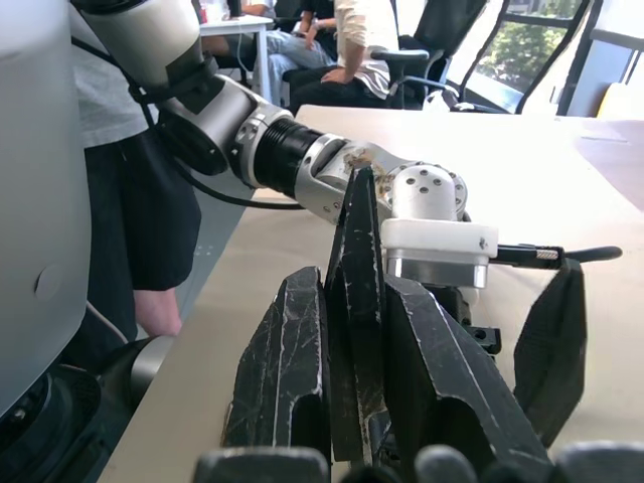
Depth reading at the surface at 280,119? Use centimetres.
Answer: 30.2 cm
the camera and the surface at 260,330 less than 3 cm apart? Answer yes or no.
Answer: no
Depth estimate for the surface at 123,384, please. Use centimetres.
Answer: 35.2 cm
Give me the range from the camera to the surface at 590,435. Use centimetres.
Answer: 20.2 cm
